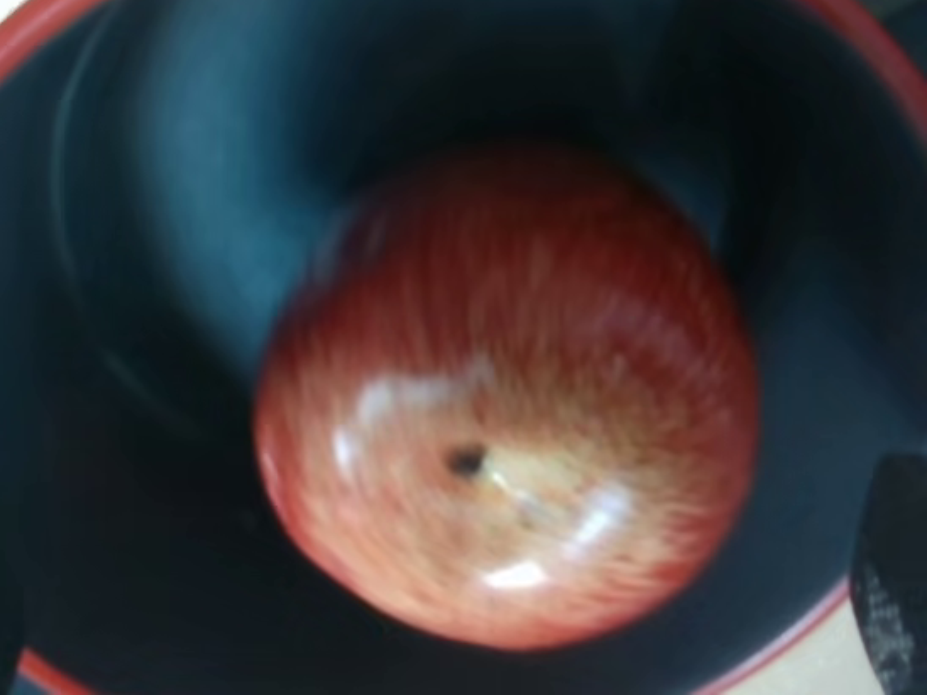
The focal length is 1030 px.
> I'm wondering whether the apple is less wide than 10 centimetres.
(A) No
(B) Yes
B
